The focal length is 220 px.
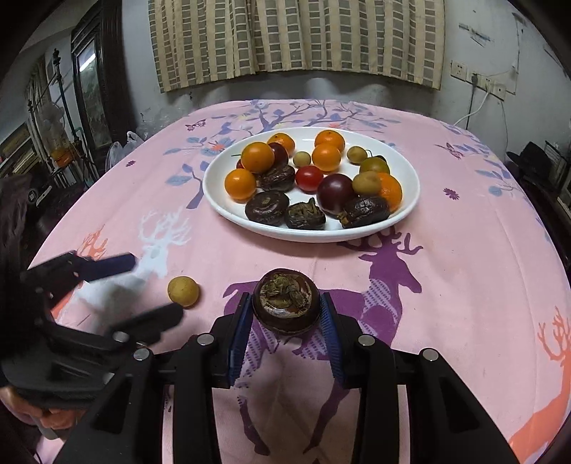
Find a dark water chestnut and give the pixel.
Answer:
(286,302)

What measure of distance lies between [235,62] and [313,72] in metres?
0.356

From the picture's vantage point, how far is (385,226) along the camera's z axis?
6.46 inches

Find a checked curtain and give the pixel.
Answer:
[296,36]

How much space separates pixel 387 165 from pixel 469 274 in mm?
149

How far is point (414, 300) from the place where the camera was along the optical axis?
0.503ft

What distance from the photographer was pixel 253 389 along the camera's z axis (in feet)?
0.400

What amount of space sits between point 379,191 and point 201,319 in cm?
18.5

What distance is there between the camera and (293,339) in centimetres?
14.3

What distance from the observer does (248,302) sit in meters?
0.111

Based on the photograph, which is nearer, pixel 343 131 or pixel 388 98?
pixel 343 131

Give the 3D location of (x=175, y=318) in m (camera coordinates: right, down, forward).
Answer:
(-0.069, 0.047, 0.118)

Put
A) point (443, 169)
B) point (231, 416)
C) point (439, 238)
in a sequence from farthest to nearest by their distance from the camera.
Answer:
point (443, 169), point (439, 238), point (231, 416)

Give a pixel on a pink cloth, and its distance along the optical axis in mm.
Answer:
[464,250], 177 mm

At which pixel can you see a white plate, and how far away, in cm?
(407, 171), 23.1 cm

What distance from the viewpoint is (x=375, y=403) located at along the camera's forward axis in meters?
0.046

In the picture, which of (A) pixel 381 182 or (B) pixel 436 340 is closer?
(B) pixel 436 340

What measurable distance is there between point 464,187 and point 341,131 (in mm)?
218

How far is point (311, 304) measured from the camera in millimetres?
111

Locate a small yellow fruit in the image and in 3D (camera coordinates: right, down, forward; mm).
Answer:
(183,291), at (-81, 38, 155)

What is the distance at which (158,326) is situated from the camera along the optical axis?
103 mm

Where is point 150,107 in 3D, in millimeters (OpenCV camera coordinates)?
(-935, -923, 1074)
